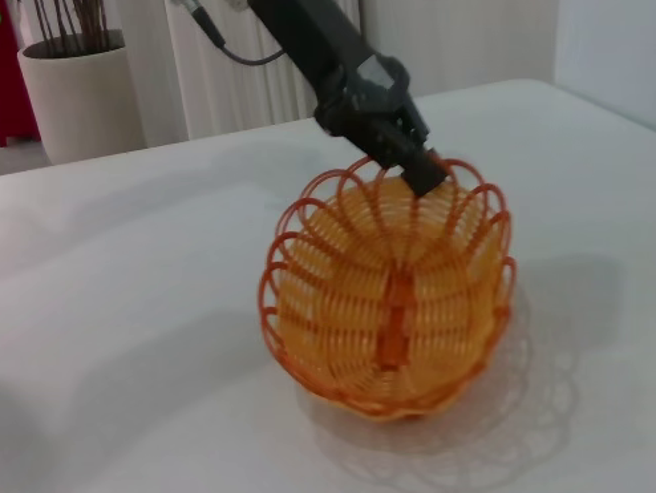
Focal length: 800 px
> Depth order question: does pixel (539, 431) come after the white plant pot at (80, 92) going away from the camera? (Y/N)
N
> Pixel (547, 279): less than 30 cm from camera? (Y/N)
N
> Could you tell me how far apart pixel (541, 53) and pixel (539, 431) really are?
About 100.1 cm apart.
